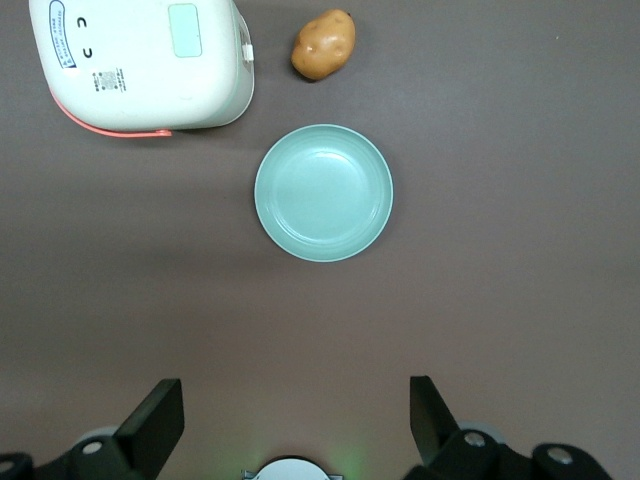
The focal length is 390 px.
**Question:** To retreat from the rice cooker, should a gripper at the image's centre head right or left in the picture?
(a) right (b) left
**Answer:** (a)

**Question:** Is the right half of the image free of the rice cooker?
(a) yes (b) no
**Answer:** (a)

